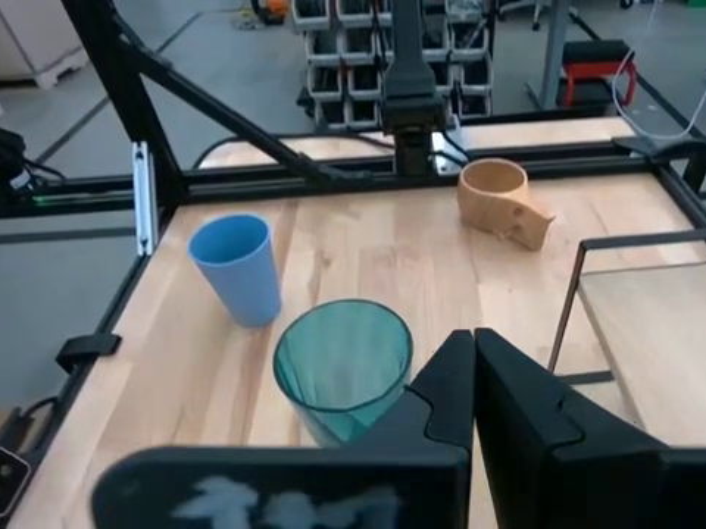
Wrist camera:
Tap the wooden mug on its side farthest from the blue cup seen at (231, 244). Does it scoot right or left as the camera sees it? left
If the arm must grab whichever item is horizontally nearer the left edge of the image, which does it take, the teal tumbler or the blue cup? the blue cup
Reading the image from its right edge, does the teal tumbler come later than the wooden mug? yes
